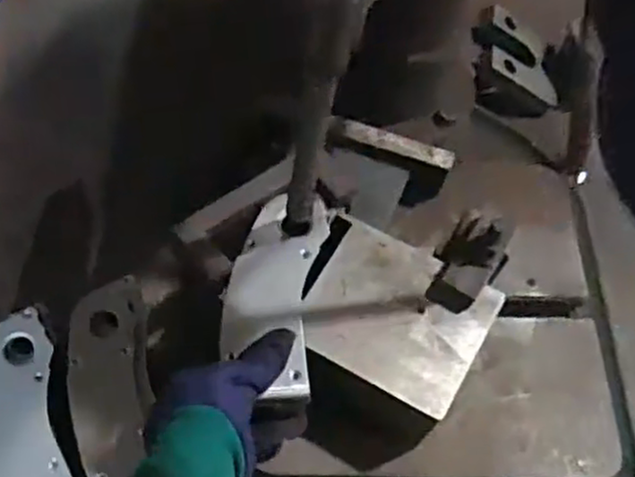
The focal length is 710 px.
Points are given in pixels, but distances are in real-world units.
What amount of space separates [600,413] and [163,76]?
54.8 centimetres

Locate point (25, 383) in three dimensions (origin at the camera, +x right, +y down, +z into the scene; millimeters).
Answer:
(-230, 113, 530)

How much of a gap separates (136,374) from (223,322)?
0.10m

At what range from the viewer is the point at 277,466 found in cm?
55.3

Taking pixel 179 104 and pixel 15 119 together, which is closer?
pixel 15 119

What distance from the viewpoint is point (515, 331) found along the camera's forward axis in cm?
62.5

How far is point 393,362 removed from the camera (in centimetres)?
51.7

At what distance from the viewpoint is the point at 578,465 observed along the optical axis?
0.57 m

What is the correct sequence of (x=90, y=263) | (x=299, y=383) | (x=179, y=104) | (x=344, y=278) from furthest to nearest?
1. (x=179, y=104)
2. (x=90, y=263)
3. (x=344, y=278)
4. (x=299, y=383)

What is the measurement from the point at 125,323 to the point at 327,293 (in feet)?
0.55

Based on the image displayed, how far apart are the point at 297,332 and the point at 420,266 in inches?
4.40

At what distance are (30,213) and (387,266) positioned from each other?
0.37 meters

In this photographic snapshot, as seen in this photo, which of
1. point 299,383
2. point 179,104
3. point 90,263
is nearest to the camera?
point 299,383

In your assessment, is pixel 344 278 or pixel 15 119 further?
pixel 15 119

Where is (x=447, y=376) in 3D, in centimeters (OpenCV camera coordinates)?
(9.0, 9.8, 51.6)

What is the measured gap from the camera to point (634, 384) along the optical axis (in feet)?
2.33

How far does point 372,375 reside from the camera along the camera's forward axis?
0.51 m

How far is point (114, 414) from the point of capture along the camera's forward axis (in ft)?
1.79

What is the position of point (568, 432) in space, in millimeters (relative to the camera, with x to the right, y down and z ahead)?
(195, 155, 586)

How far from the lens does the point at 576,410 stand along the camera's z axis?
1.969ft

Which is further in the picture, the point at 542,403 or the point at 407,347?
the point at 542,403

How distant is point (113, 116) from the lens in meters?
0.77

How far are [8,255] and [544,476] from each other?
0.52 m
